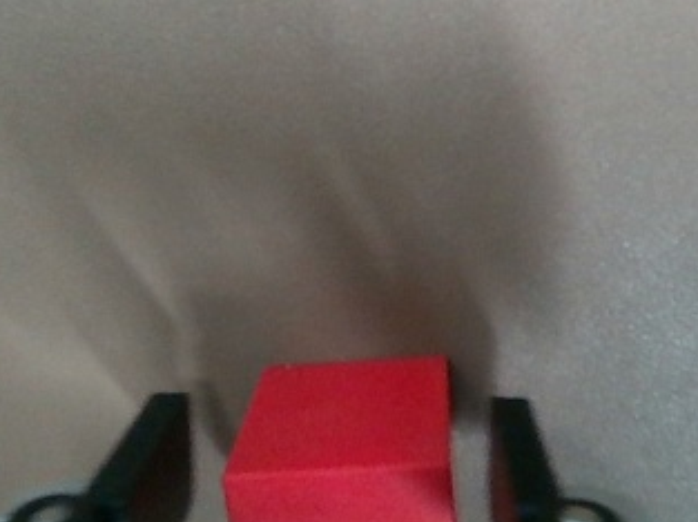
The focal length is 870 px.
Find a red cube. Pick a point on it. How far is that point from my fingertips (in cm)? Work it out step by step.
Where the fingertips would meet: at (338, 476), depth ≈ 16.4 cm
Red cube: at (337, 491), depth ≈ 12.4 cm
Forward = object depth − fingertip depth = 12.4 − 16.4 = -4.0 cm
Right of the fingertips ≈ 0.2 cm
Down from the fingertips ≈ -1.3 cm
Straight-line distance = √(forward² + right² + down²) = √((-4.0)² + 0.2² + (-1.3)²) = 4.2 cm
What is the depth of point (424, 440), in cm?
13.1
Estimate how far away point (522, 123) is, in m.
0.149
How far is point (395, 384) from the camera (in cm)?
15.1
